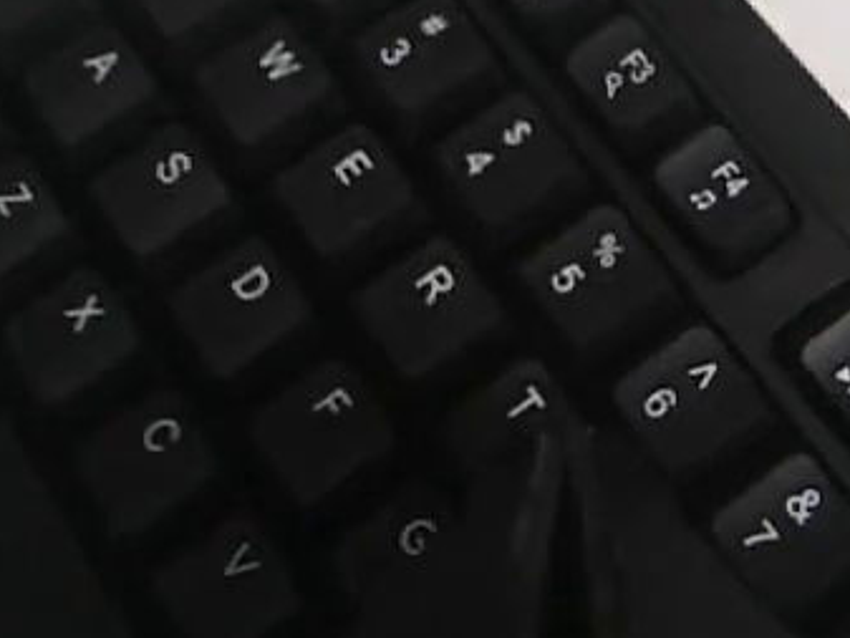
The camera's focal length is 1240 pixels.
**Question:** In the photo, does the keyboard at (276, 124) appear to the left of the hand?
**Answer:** yep

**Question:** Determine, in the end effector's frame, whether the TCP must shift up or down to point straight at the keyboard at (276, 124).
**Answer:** up

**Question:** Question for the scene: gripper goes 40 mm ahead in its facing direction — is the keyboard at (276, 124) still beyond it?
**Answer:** yep

